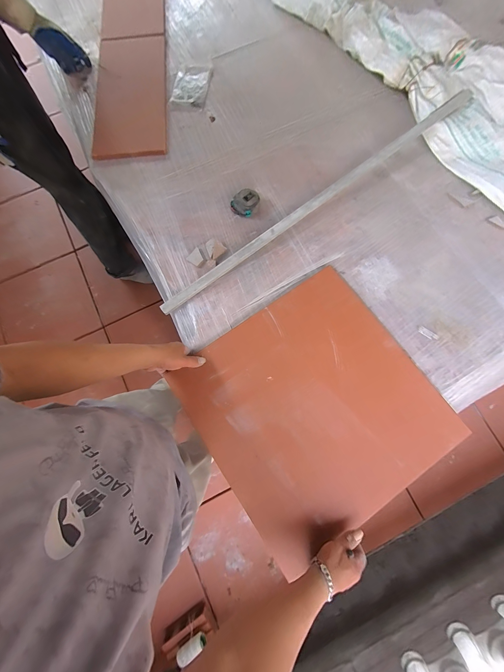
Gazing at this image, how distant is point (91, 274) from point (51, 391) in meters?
1.312

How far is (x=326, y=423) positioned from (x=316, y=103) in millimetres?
936

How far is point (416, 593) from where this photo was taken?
1.112 meters

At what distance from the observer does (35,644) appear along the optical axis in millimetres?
150

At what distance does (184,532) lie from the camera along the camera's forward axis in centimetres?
47.4

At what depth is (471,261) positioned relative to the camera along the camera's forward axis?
675 millimetres

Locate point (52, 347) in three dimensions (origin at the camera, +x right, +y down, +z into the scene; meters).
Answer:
(-0.295, 0.017, 0.380)

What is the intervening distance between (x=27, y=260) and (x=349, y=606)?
237.5 centimetres

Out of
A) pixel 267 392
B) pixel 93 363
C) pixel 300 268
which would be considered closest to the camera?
pixel 93 363

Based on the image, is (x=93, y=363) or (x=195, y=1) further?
(x=195, y=1)

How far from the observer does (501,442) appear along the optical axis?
121.7cm

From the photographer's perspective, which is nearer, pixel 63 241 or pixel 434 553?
pixel 434 553

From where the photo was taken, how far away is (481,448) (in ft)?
4.044

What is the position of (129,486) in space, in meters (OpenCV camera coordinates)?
(-0.133, 0.163, 0.279)

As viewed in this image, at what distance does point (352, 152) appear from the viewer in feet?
2.485

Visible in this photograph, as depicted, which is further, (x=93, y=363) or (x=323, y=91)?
(x=323, y=91)

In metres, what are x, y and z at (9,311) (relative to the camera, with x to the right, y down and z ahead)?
(-1.382, -0.138, 1.466)

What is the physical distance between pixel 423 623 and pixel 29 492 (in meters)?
1.557

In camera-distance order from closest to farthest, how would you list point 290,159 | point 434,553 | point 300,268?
point 300,268, point 290,159, point 434,553

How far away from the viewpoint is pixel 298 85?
0.812 m

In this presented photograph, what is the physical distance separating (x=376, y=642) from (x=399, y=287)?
137.5 cm

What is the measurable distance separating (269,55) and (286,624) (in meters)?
1.390

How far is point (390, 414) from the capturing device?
560mm
